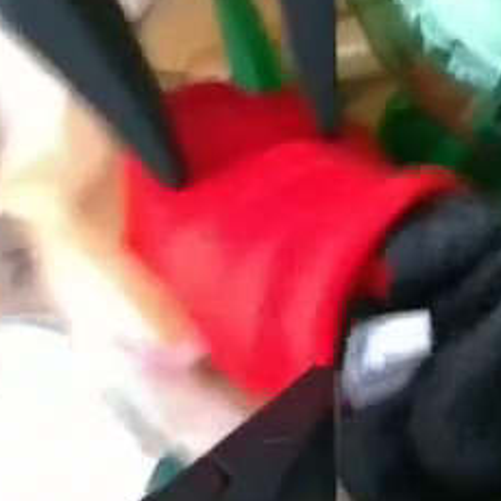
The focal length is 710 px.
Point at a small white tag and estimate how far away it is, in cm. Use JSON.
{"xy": [390, 340], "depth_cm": 10.5}
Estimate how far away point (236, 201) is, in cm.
11.6
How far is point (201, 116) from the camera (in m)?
0.124
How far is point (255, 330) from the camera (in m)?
0.112
